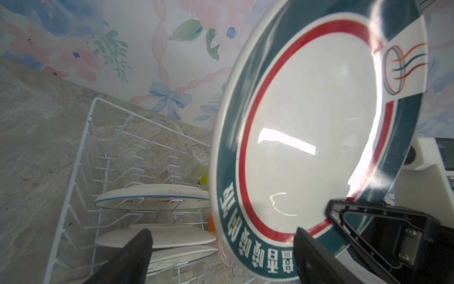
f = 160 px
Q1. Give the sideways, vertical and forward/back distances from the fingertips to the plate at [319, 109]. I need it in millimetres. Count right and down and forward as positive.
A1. [+76, -56, +59]

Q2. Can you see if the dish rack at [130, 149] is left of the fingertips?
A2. Yes

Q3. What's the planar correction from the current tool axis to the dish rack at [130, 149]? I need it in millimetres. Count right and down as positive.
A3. [-230, +98]

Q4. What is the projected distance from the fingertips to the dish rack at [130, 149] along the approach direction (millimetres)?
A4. 294

